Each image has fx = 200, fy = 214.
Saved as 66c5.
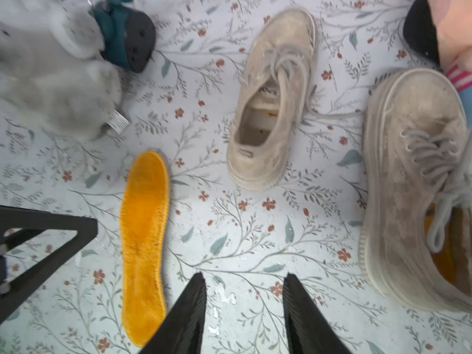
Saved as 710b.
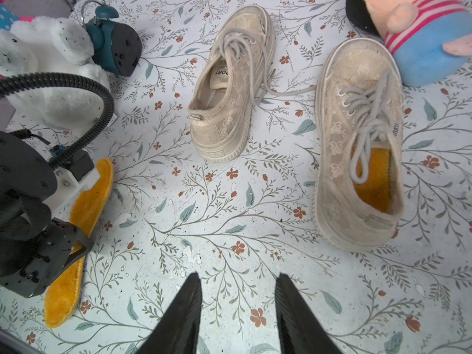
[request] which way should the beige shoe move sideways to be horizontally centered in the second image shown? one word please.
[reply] left
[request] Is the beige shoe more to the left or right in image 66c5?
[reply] right
